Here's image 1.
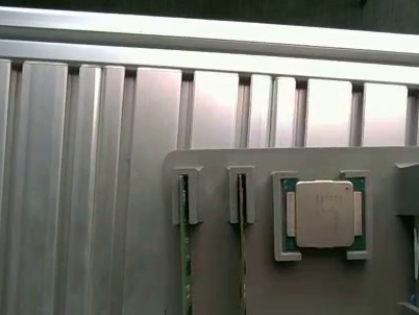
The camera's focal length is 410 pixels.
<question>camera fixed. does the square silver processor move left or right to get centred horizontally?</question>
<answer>left</answer>
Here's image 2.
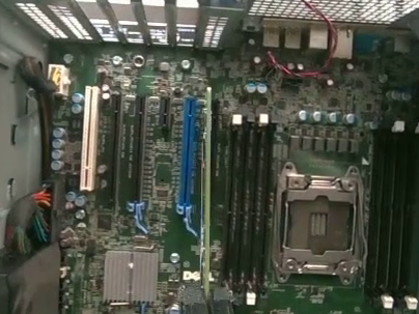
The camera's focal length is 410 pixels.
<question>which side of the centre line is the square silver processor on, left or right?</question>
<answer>left</answer>
